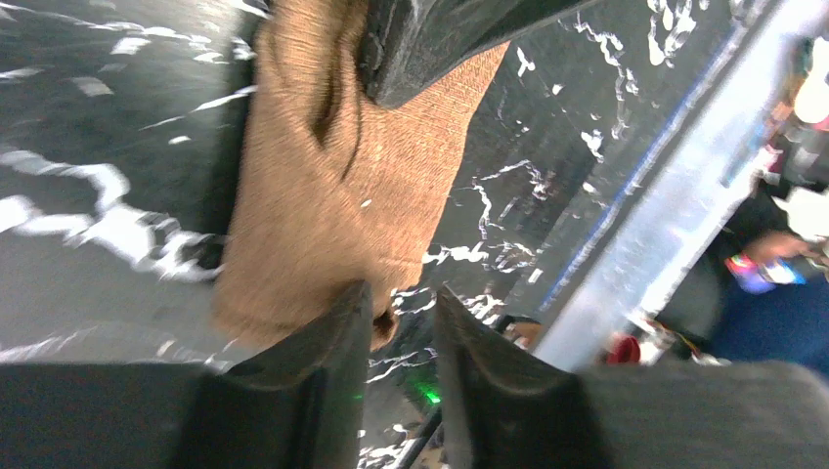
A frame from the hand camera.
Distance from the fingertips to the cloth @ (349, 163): 0.048 m.
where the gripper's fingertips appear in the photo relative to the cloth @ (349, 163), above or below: Below.
